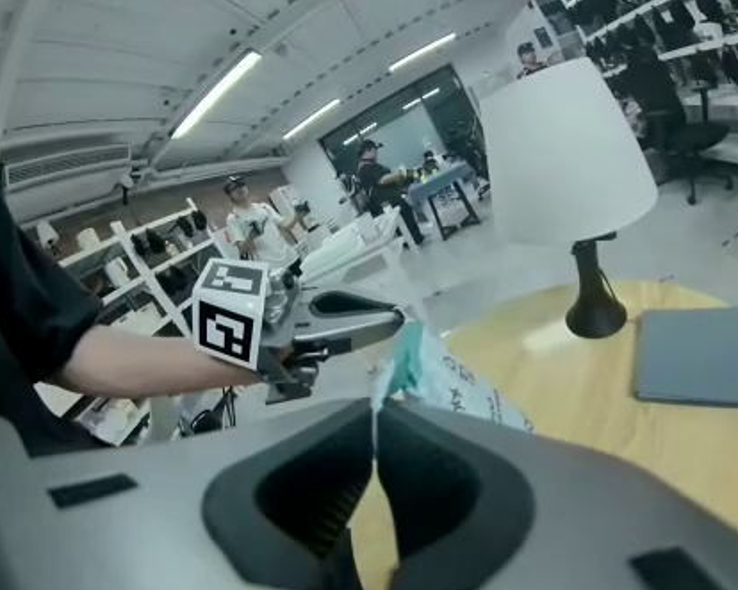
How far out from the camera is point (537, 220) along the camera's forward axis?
255mm

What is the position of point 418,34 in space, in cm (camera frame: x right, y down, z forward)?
(74.7, -403.8, 303.0)

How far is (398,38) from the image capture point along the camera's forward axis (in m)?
2.980

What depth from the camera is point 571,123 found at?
7.52 inches

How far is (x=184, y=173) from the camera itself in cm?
305.6

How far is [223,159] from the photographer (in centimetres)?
402.8

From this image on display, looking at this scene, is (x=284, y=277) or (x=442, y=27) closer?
(x=284, y=277)

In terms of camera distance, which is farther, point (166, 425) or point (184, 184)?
point (184, 184)

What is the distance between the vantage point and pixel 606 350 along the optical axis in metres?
0.305

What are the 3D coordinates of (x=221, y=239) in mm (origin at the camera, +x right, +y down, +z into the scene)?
(-1764, -632, 2941)

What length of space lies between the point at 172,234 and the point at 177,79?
5.222 ft

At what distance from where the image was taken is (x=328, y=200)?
15.532 ft

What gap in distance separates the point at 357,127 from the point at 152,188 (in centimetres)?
349.4

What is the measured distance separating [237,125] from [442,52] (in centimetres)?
391.7

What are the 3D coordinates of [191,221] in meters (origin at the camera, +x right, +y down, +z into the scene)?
(-2.016, -0.787, 2.655)

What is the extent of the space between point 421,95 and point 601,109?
5228 mm

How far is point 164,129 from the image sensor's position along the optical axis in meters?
2.325

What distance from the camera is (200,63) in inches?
69.87

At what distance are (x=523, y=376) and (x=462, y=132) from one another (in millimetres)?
3927

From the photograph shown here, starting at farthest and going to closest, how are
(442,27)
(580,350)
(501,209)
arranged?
(442,27) > (580,350) > (501,209)

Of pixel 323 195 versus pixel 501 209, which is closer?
pixel 501 209

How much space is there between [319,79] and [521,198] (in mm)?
4511

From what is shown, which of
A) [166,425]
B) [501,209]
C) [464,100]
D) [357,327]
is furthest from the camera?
[464,100]
